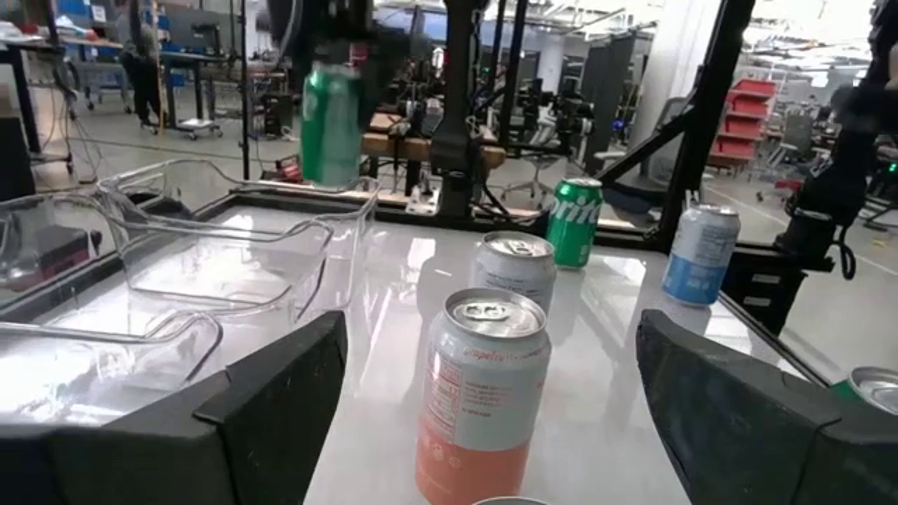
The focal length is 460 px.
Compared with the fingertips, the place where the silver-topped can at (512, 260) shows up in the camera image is higher.
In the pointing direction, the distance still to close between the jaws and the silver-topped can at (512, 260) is 20.4cm.
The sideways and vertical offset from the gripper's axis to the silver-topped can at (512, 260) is 3.2cm to the right and 5.6cm down.
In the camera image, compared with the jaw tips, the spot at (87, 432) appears lower.
